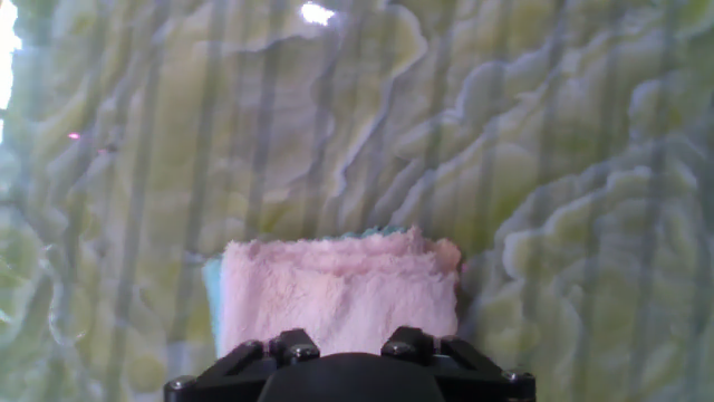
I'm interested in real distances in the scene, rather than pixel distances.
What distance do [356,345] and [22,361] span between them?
0.755ft

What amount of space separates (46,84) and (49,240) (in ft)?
0.350

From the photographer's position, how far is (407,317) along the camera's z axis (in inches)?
12.05

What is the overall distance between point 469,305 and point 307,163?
0.149 m

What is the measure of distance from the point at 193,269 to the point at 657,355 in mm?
327

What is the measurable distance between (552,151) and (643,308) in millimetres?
126

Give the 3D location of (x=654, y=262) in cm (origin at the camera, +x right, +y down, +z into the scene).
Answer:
(20.5, 4.6, 35.4)

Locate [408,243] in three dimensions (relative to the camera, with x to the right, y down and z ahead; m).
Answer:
(0.031, 0.030, 0.319)

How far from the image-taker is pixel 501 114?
0.353 metres

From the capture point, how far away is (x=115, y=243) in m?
0.345

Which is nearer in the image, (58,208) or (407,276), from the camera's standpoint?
(407,276)

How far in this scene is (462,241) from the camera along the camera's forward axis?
351 mm

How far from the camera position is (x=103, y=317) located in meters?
0.344

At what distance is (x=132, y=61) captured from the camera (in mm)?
347

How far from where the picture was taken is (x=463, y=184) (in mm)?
352

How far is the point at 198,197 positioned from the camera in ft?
1.139

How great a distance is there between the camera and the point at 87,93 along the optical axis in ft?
1.137

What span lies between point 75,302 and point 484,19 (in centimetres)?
34.2

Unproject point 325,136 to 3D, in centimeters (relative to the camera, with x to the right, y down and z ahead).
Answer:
(-2.4, -4.2, 35.0)

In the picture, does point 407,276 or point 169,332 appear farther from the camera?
point 169,332

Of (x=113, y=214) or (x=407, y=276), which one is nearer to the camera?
(x=407, y=276)
